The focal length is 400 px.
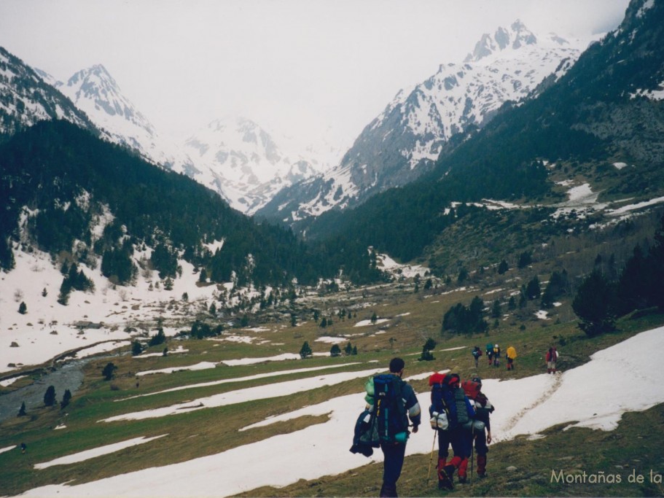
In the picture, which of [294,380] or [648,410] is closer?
[648,410]

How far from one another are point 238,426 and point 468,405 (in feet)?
75.8

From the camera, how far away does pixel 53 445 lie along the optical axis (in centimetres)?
3613

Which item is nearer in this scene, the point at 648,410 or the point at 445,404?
the point at 445,404

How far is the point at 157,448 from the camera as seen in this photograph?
2846cm

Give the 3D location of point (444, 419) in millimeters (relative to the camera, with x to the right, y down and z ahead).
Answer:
(3077, 4676, 10802)

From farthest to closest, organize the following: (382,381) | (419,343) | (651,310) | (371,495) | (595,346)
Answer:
1. (419,343)
2. (651,310)
3. (595,346)
4. (371,495)
5. (382,381)

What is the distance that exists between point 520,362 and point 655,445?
16.2 meters

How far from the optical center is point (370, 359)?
50.3 meters

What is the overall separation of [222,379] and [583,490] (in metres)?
49.4

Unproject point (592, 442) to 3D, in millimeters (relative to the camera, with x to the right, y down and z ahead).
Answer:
(8527, 6338, 12862)

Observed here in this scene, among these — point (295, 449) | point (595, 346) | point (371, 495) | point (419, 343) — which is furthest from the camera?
point (419, 343)

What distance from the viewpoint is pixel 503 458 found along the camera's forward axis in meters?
13.4

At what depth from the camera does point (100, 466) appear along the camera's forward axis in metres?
27.2

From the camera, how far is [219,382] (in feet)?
168

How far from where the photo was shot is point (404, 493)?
11952mm

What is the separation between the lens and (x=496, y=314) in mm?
67519

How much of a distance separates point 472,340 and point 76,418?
48894 mm

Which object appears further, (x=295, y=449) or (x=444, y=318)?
(x=444, y=318)

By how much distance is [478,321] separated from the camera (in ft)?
207

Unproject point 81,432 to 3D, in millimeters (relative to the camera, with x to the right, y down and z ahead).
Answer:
(-24307, 17807, 38869)

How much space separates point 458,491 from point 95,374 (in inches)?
2868

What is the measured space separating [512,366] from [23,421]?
5489cm
